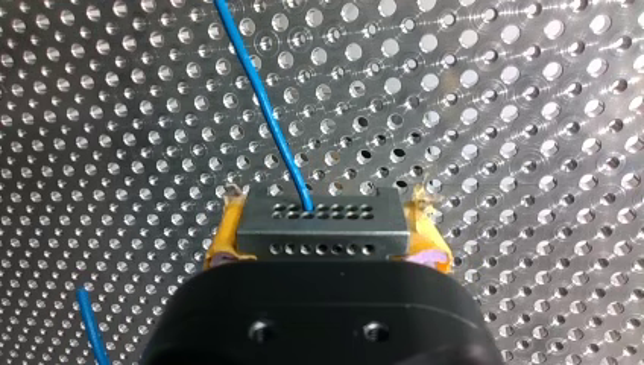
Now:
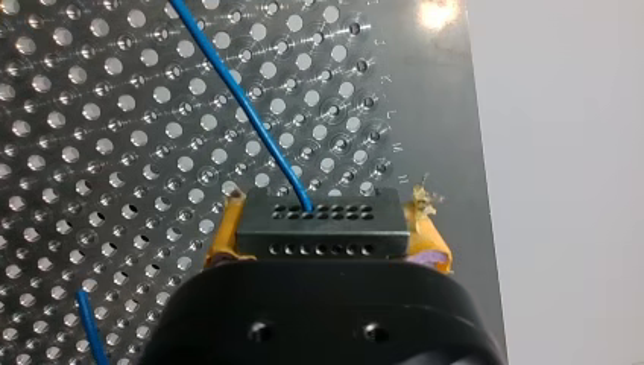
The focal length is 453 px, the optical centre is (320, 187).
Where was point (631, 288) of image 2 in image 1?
out of view
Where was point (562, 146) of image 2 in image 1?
out of view
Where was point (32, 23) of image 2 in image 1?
out of view
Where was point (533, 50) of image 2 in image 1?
out of view
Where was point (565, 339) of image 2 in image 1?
out of view
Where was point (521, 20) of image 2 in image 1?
out of view
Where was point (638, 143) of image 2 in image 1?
out of view
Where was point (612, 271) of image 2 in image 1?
out of view
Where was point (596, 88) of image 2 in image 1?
out of view
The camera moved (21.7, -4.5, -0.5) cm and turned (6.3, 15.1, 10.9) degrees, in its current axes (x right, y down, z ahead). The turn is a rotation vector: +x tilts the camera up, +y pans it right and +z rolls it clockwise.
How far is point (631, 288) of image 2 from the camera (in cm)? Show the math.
Same point in image 1: out of view, so can't triangulate
Depth by eye ~ 31.7 cm
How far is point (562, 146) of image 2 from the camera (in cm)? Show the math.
Same point in image 1: out of view, so can't triangulate
Depth by eye ~ 28.2 cm
